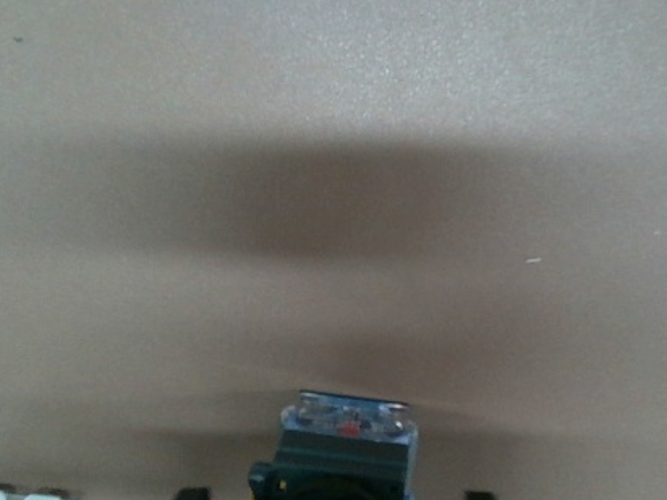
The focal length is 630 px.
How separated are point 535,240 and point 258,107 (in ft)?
0.27

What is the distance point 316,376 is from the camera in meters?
0.18

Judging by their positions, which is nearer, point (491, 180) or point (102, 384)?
point (491, 180)

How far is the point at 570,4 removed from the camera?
0.509ft

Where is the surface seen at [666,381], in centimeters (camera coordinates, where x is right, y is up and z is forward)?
(9.5, -3.7, 16.9)

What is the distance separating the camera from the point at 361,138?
0.547 feet

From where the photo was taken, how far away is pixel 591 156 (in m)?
0.16

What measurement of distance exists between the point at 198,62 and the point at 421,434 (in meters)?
0.12

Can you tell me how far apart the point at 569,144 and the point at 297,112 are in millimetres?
71

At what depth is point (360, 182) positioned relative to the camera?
0.553 ft

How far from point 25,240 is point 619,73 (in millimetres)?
166

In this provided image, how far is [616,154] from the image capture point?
0.16m

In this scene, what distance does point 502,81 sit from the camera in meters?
0.16

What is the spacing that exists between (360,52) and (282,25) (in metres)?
0.02

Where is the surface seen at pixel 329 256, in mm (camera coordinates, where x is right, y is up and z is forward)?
(-1, -2, 173)

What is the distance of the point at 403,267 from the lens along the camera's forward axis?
17.1 centimetres

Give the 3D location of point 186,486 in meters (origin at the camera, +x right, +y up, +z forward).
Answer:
(-0.045, -0.072, 0.190)

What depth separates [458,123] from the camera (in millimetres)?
163

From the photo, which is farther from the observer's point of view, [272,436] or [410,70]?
[272,436]

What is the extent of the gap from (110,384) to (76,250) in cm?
4.0
